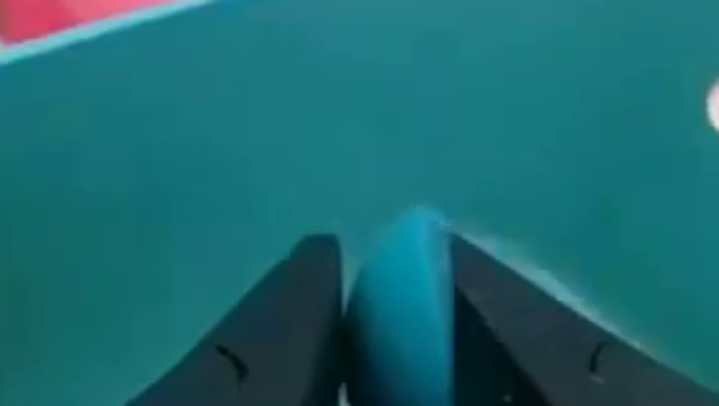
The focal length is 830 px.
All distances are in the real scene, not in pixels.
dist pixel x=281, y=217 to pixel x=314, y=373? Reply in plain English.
Estimated: 12 cm.
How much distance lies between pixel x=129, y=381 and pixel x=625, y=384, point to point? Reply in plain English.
Roughly 13 cm in a straight line.
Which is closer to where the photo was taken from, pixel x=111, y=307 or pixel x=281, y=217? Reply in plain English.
Pixel x=111, y=307, by the look of it.
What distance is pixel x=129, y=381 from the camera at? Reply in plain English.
Close to 18 cm.
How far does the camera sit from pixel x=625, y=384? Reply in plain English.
I'd say 7 cm.
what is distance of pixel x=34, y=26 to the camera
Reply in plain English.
That's 30 cm.
